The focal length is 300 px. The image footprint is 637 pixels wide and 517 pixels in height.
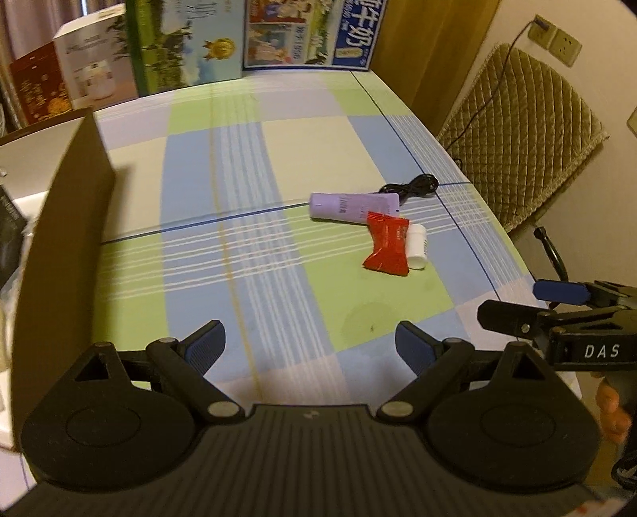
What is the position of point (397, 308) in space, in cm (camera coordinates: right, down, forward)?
(8.8, 5.9, 29.1)

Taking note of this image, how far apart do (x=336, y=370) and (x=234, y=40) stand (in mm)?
528

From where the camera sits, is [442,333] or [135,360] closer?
[135,360]

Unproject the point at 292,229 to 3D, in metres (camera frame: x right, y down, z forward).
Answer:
(-0.020, -0.024, 0.327)

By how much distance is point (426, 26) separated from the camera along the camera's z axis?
582 mm

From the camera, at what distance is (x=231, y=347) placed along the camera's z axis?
249 millimetres

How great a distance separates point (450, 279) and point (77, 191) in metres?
0.415

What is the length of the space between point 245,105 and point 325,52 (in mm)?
231

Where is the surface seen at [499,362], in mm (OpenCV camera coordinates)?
(58, 34, 74)

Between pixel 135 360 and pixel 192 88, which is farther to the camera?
pixel 192 88

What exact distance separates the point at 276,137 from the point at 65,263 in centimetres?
32.2

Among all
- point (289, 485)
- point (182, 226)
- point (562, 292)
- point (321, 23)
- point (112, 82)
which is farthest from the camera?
point (321, 23)

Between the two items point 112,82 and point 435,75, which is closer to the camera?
point 112,82

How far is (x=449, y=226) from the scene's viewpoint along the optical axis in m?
0.366

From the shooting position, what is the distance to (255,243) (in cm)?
31.0

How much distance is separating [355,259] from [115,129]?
42.7cm

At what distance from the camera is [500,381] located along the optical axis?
62 mm

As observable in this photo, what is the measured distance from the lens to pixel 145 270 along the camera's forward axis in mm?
274

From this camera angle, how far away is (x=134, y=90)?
41.0cm

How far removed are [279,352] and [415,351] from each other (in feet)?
0.546

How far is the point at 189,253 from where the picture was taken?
293 mm

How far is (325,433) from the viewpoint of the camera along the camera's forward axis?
5.3 cm

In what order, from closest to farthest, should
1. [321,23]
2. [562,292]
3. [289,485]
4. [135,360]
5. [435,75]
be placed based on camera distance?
[289,485] → [135,360] → [562,292] → [321,23] → [435,75]
